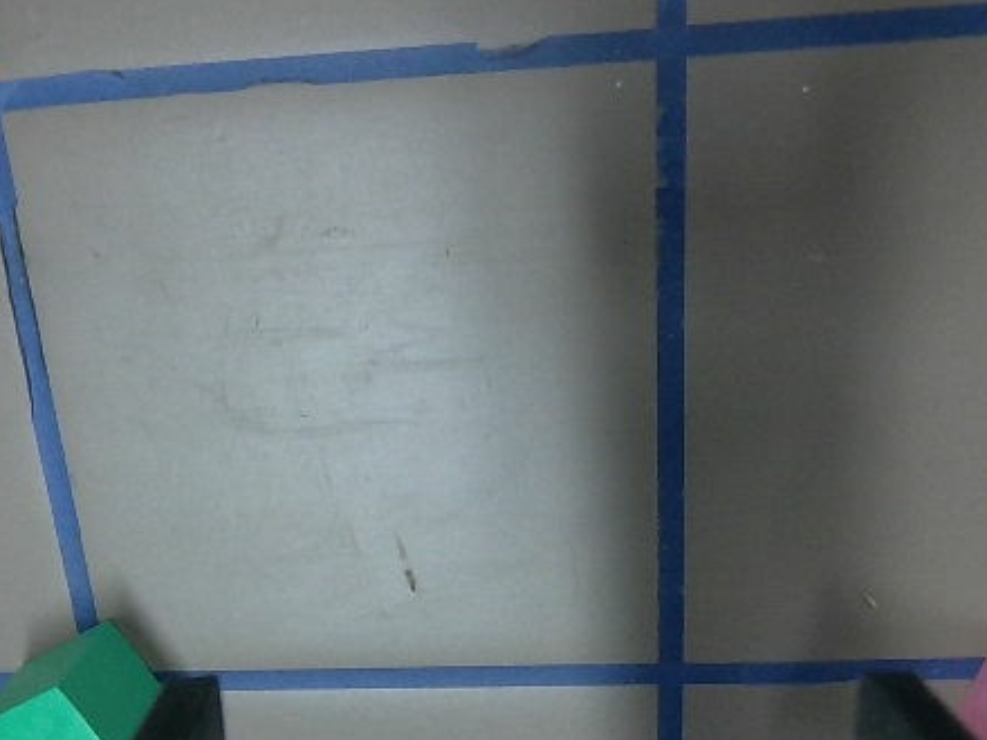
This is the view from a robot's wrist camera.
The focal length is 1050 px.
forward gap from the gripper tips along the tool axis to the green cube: 210 mm.
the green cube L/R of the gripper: Left.
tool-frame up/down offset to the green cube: Down: 118 mm.
